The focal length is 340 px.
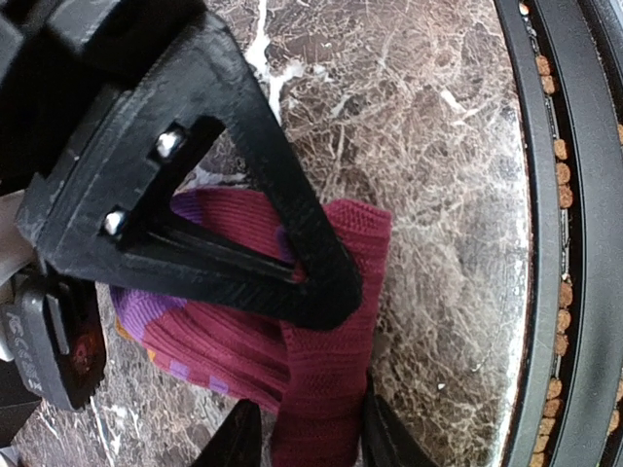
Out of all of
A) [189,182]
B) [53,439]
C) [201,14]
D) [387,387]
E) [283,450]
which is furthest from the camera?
[53,439]

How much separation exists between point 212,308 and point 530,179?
0.119 meters

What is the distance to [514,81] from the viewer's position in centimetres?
9.8

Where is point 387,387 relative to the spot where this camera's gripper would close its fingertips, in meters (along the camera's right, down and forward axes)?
(0.027, 0.001, 0.015)

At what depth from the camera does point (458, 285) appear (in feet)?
0.330

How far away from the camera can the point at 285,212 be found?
0.071 meters

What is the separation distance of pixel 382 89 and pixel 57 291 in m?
0.131

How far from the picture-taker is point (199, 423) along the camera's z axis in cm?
13.5

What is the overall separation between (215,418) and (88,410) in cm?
12.1

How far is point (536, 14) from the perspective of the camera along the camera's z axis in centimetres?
9.4

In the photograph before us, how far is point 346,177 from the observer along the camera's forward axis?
12.0 centimetres

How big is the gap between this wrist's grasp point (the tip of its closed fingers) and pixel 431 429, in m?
0.046

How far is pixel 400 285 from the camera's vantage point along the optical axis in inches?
4.26

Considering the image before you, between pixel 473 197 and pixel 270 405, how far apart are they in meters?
0.101

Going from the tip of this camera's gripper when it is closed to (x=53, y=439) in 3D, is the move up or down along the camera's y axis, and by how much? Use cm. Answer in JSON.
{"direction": "down", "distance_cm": 12.9}

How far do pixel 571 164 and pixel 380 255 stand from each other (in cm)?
8.0

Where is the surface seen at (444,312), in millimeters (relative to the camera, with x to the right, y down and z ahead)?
(46, 26, 101)

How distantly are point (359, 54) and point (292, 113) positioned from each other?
0.038 metres

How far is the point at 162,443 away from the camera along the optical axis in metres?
0.144

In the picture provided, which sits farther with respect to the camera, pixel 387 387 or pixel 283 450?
pixel 387 387

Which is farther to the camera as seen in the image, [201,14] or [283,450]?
[283,450]

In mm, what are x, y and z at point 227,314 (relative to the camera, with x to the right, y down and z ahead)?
(-26, 27, 111)

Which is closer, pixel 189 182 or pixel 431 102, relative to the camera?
pixel 431 102

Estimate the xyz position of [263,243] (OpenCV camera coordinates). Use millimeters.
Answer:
(-14, 3, 114)

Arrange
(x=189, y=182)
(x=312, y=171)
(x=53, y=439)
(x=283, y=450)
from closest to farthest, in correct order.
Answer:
1. (x=283, y=450)
2. (x=312, y=171)
3. (x=189, y=182)
4. (x=53, y=439)

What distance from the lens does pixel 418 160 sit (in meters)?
0.110

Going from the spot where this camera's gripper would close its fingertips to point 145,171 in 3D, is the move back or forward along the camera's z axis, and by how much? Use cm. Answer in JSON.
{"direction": "back", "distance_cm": 3.1}
